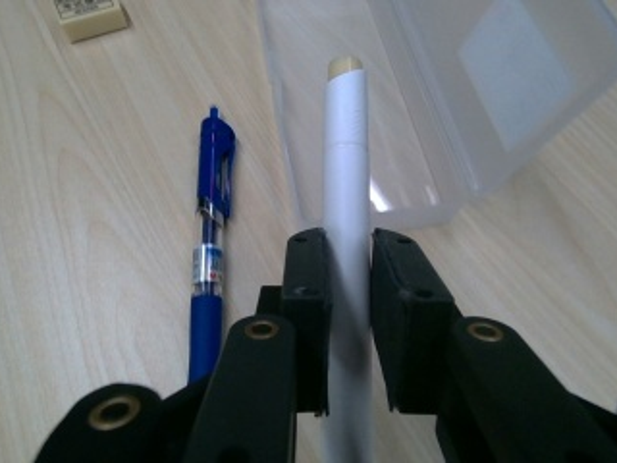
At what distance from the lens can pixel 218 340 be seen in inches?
6.01

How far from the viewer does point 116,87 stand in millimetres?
212

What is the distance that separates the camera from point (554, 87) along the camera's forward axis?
13.6 centimetres

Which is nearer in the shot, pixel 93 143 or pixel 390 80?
pixel 93 143

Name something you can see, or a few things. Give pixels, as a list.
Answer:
- slim white pen (346, 174)

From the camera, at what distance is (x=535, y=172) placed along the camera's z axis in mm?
203

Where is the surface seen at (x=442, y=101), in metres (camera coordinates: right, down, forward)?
(0.061, -0.059, 0.191)

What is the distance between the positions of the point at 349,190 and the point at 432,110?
0.411 feet

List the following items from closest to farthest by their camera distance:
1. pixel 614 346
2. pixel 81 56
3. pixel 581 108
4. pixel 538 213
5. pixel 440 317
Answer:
1. pixel 440 317
2. pixel 581 108
3. pixel 614 346
4. pixel 538 213
5. pixel 81 56

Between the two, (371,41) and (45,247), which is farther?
(371,41)

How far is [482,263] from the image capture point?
0.590ft

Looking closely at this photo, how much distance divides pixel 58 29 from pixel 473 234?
0.242 metres

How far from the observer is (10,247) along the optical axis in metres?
0.170

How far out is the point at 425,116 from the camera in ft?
0.704

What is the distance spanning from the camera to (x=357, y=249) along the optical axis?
92 millimetres

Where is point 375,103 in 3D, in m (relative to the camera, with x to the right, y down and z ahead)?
(0.034, -0.066, 0.217)
